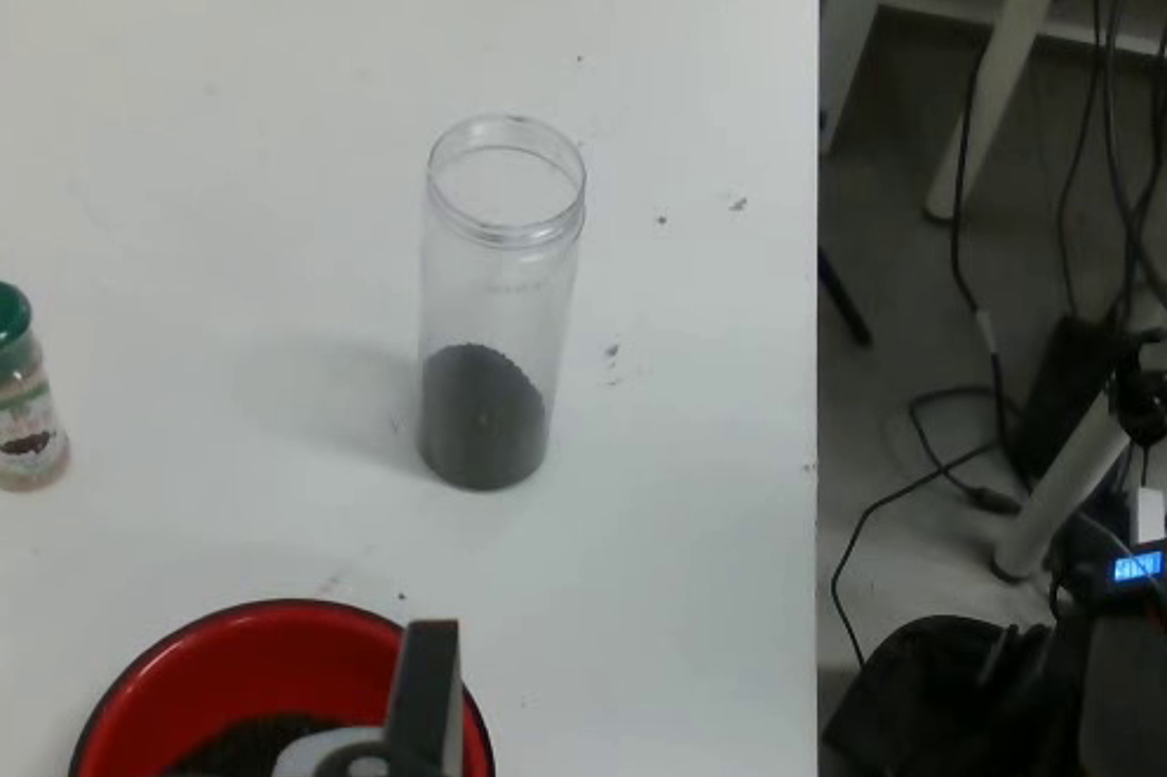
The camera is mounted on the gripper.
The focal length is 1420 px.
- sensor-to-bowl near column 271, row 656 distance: 23 inches
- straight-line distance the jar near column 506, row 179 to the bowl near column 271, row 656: 8 inches
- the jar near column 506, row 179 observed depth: 22 inches
